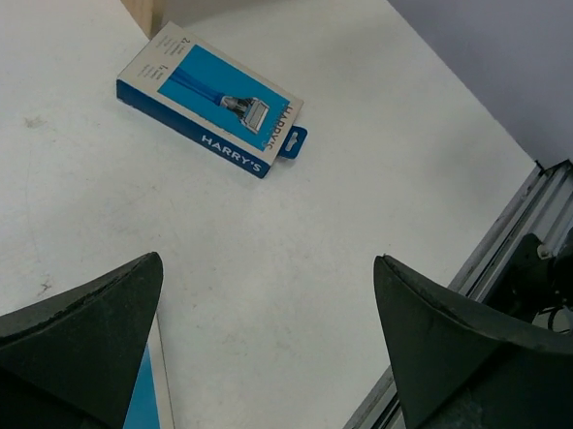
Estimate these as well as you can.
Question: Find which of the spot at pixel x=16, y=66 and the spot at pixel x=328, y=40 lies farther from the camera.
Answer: spot at pixel x=328, y=40

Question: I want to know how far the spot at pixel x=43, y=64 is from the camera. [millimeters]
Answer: 406

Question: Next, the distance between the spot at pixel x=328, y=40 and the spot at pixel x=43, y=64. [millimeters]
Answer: 393

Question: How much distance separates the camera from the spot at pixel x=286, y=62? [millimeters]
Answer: 540

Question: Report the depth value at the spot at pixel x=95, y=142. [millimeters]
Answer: 395

